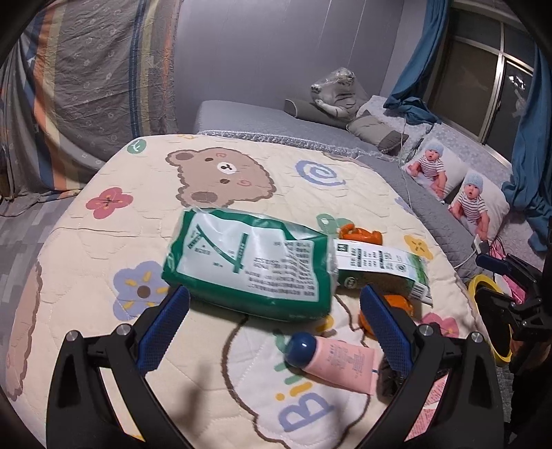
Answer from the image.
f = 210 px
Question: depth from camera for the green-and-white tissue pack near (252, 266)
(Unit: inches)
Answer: ~6.9 in.

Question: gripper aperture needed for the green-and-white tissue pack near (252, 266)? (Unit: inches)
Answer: ~3.7 in.

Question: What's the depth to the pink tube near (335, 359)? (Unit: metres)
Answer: ~0.147 m.

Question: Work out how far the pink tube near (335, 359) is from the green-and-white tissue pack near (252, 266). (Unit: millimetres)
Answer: ~109 mm.

